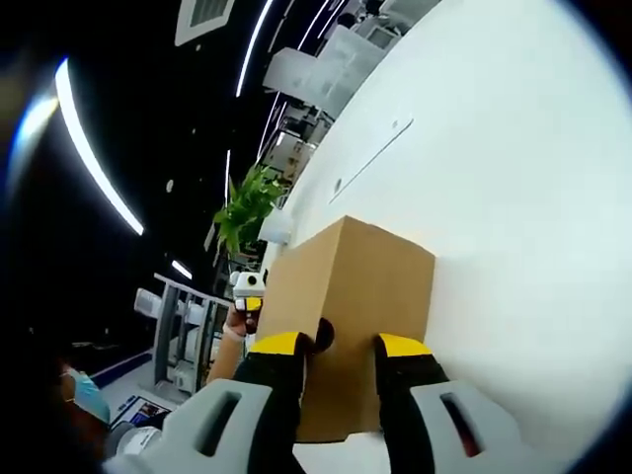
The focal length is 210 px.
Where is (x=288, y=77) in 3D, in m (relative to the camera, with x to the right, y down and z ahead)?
(-0.990, -3.896, 3.730)

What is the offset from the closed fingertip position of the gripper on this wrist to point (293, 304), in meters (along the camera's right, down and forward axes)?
(-0.038, -0.009, 0.018)

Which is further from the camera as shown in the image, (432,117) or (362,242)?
(432,117)

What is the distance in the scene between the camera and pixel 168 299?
1763 mm

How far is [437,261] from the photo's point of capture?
15.8cm

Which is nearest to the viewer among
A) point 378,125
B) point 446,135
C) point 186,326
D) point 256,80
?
point 446,135

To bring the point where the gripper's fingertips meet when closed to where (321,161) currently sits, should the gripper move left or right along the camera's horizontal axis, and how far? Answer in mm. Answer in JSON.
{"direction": "left", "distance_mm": 47}

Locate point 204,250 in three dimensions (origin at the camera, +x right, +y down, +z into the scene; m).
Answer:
(-2.953, 0.219, 4.241)

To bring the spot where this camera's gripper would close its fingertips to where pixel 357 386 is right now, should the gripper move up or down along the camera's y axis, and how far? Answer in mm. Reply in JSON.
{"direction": "down", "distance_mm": 30}

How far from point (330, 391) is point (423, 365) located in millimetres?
55

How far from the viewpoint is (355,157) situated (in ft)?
1.44

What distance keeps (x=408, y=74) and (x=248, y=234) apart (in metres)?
0.74

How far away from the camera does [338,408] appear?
93 mm

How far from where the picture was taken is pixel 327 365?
0.318ft

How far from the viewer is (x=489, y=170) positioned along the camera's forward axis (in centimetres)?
12.6

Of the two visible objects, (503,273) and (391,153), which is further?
(391,153)

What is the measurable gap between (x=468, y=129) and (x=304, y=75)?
514.6 cm

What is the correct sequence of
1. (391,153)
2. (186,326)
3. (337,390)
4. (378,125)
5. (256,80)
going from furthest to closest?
(256,80), (186,326), (378,125), (391,153), (337,390)

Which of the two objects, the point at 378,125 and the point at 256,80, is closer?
the point at 378,125

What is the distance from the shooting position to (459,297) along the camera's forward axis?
127 millimetres

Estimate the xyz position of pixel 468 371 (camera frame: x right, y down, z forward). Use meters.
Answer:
(0.091, 0.087, 0.094)

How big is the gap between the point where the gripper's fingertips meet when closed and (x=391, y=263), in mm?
50

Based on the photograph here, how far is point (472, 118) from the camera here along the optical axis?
14.9 cm

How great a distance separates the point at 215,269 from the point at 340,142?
16.688ft

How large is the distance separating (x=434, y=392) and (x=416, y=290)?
3.46 inches

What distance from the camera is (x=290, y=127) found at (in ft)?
16.61

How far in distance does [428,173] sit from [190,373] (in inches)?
108.73
